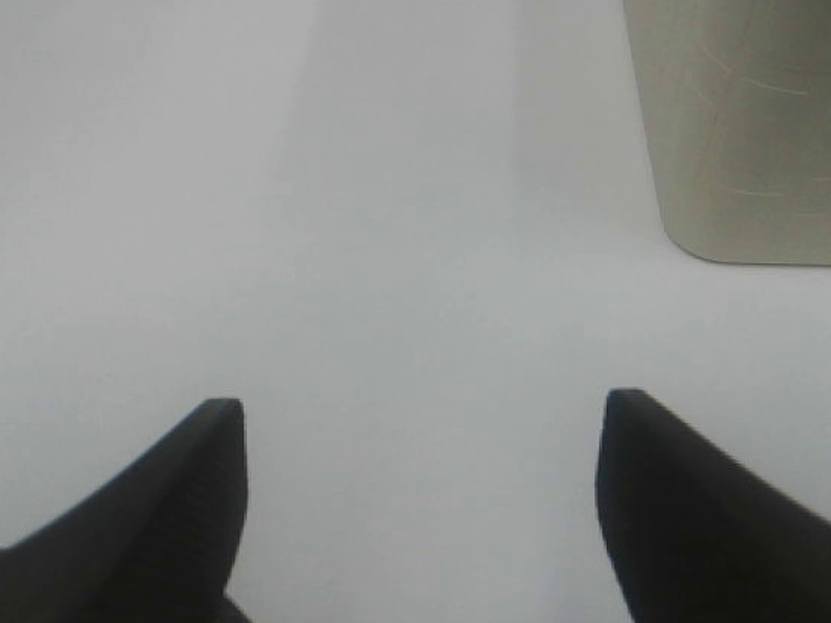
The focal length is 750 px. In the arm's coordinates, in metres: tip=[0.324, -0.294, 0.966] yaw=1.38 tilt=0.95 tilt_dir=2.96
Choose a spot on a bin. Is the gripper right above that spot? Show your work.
Bin: at (762, 98)
Going straight down, the gripper lands: below the picture
Gap right in the picture ≈ 0.153 m
Gap up in the picture ≈ 0.195 m
Picture right, in the arm's axes = (cos(yaw), sin(yaw)) = (cos(1.38), sin(1.38)) = (0.190, 0.982)
Picture up, in the arm's axes = (-sin(yaw), cos(yaw)) = (-0.982, 0.190)
Move = gap right * picture right + gap up * picture up = 0.153 * (0.190, 0.982) + 0.195 * (-0.982, 0.190) = (-0.162, 0.187) m
Target = tip + move = (0.324, -0.294) + (-0.162, 0.187) = (0.162, -0.107) m
Length of the move = sqrt((-0.162)^2 + 0.187^2) = 0.247 m
Lined up (within 0.02 m)? 0.247 >= 0.02, so no
